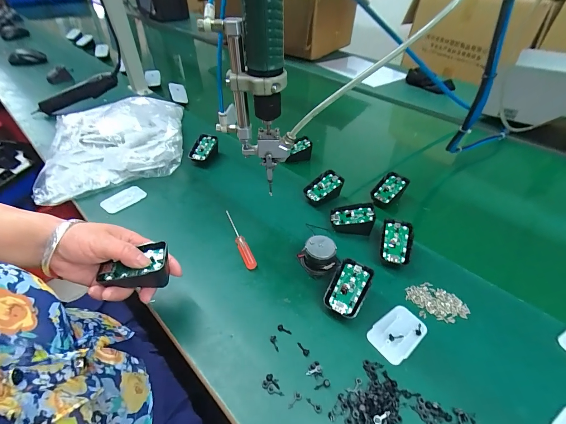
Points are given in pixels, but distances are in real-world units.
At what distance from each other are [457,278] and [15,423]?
47.5cm

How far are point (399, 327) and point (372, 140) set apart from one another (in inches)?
48.08

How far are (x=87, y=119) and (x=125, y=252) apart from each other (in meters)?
0.514

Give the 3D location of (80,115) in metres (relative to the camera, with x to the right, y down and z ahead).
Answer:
(-0.478, -0.229, 0.674)

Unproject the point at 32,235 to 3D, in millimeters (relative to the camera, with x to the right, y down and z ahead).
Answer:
(-270, 25, 308)

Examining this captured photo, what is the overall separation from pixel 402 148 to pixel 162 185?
4.113ft

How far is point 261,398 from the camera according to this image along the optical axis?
0.959 feet

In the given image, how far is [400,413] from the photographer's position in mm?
283

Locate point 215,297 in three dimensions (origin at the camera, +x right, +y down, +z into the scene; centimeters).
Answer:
(-8.9, 11.3, 37.7)

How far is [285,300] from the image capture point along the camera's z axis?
1.214 ft

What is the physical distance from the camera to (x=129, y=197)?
515mm

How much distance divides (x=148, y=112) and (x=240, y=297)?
494 millimetres

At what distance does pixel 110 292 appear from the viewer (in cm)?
28.9

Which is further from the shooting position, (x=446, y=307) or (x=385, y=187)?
(x=385, y=187)

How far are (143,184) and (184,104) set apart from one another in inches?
14.40

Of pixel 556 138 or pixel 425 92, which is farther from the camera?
pixel 425 92

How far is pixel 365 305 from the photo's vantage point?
366 millimetres

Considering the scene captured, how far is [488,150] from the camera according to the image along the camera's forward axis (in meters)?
0.694

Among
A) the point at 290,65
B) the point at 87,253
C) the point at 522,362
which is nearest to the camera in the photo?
the point at 87,253

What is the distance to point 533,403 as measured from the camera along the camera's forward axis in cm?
29.3

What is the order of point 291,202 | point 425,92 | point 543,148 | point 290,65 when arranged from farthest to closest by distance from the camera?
point 290,65
point 425,92
point 543,148
point 291,202

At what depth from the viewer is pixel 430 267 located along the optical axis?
1.346ft

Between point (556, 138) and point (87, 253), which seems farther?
point (556, 138)
